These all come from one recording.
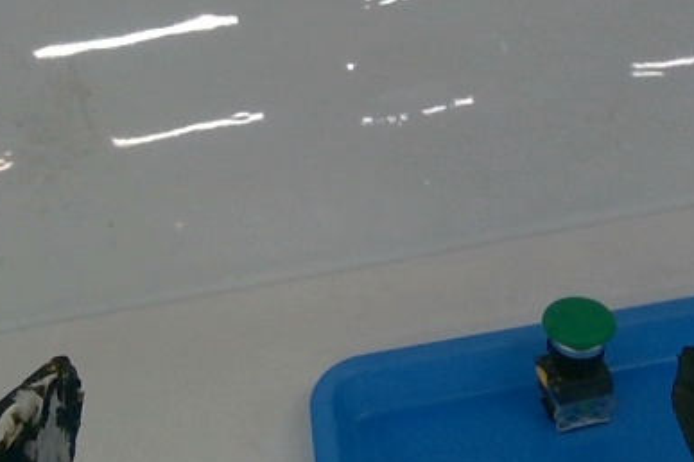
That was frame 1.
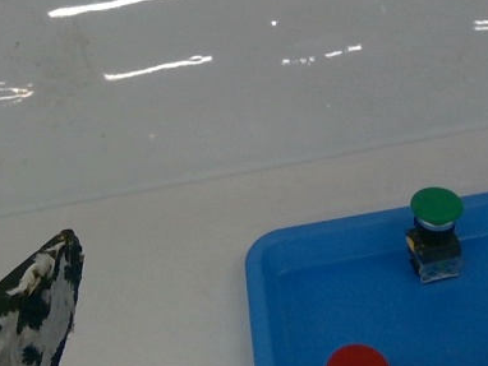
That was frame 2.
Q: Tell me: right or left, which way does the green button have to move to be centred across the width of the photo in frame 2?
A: left
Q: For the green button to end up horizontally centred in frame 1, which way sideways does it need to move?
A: left
